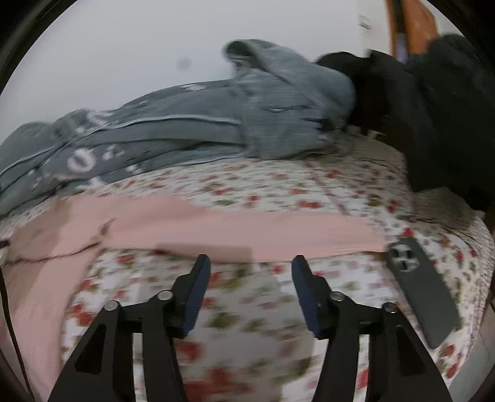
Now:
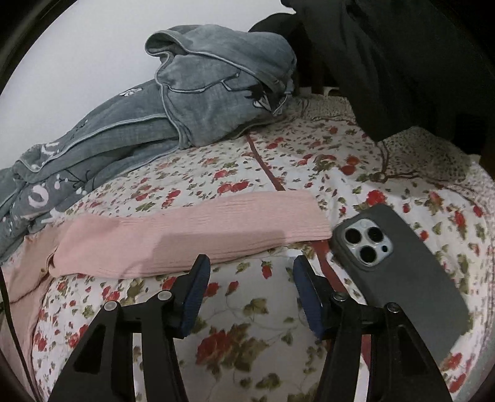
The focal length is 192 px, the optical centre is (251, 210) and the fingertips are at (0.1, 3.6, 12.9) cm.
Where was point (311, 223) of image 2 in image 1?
[372, 241]
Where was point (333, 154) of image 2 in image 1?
[380, 195]
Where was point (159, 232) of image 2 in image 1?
[250, 228]
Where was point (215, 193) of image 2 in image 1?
[294, 206]
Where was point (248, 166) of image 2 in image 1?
[316, 189]
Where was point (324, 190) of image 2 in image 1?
[376, 221]
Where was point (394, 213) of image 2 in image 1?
[418, 244]
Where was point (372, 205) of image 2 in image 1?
[406, 237]
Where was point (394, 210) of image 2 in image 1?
[418, 242]
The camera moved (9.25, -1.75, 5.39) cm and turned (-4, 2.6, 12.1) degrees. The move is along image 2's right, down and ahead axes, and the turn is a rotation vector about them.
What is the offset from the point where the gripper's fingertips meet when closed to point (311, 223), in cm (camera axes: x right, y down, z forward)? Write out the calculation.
In image 1: (372, 241)
Lens distortion: too large to triangulate
Depth by eye ≈ 15.2 cm
Right of the camera ≈ 4.9 cm
Down from the camera ≈ 1.0 cm
Offset = (right, down, depth) - fingertips = (4.9, 1.0, 15.2) - (0.1, 3.6, 12.9) = (4.8, -2.6, 2.3) cm
Between the fingers? no
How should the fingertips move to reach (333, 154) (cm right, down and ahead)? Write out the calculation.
In image 1: (380, 195)
Lens distortion: too large to triangulate
Depth by eye ≈ 24.7 cm
Right of the camera ≈ 11.6 cm
Down from the camera ≈ -8.0 cm
Offset = (right, down, depth) - fingertips = (11.6, -8.0, 24.7) - (0.1, 3.6, 12.9) = (11.5, -11.6, 11.8) cm
Between the fingers? no
